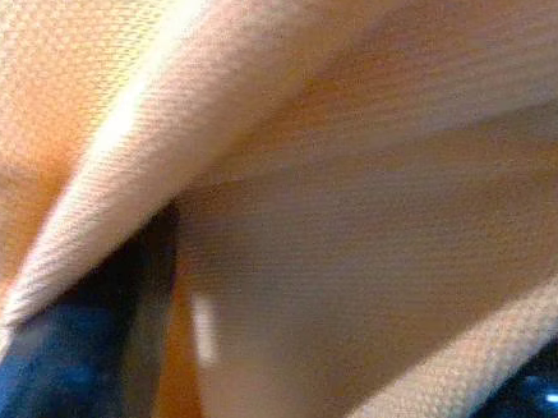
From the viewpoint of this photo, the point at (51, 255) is 2.3in away.
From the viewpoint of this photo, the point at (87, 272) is 2.4in away.
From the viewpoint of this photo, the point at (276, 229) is 3.3in away.
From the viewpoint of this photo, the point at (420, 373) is 2.7in away.
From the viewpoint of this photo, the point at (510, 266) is 2.5in away.
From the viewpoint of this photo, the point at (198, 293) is 3.7in away.
